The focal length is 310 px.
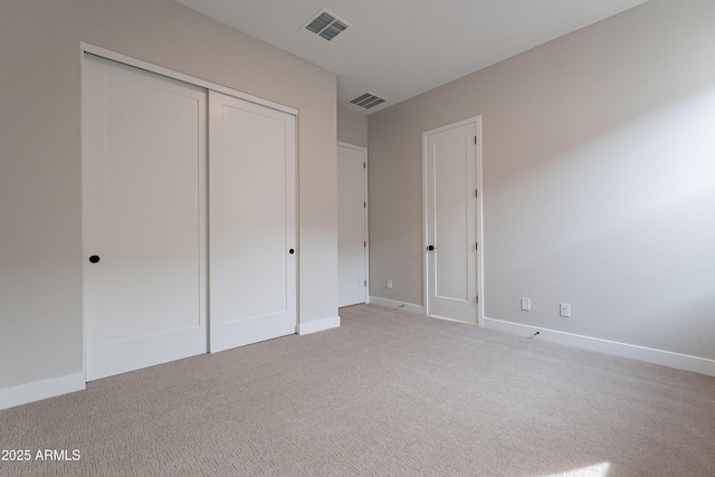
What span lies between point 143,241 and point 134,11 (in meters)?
1.77

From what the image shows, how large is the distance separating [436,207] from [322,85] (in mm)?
2076

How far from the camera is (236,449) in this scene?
60.6 inches

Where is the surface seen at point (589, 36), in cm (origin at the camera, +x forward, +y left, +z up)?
(290, -216, 189)

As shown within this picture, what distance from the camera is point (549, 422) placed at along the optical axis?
1.75 m

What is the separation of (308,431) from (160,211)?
208 cm

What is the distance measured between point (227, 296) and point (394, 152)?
3112 mm

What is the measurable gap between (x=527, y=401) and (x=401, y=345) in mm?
1251

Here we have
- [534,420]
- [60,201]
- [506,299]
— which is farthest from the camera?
[506,299]

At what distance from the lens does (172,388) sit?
2.18m

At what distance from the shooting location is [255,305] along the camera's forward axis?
10.2ft

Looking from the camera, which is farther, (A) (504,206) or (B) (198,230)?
(A) (504,206)

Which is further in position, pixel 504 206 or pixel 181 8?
pixel 504 206

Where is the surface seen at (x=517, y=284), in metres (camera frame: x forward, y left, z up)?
(3.41, -1.76, -0.50)

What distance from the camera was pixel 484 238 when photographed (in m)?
3.68

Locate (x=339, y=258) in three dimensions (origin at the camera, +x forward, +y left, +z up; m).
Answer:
(4.77, 0.28, -0.31)

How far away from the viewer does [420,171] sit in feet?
14.3

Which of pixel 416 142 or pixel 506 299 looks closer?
pixel 506 299

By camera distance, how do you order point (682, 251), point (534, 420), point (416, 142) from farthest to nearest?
point (416, 142) → point (682, 251) → point (534, 420)

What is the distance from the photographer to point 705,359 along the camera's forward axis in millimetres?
2381

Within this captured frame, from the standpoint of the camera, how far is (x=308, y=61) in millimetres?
3512

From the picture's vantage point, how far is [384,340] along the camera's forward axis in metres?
3.21

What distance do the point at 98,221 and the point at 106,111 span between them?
0.83 meters
